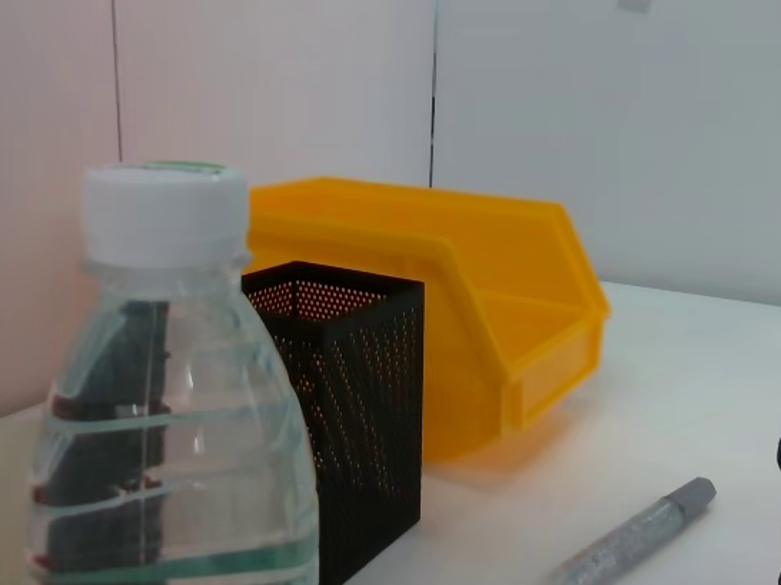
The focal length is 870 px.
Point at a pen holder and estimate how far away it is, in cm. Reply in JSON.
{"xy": [349, 409], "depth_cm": 32.8}
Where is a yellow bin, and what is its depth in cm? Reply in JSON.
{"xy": [472, 322], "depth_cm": 40.1}
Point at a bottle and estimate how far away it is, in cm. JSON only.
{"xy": [173, 409], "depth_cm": 16.7}
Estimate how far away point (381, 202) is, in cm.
56.6
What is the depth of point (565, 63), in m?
0.822
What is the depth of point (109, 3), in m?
0.525
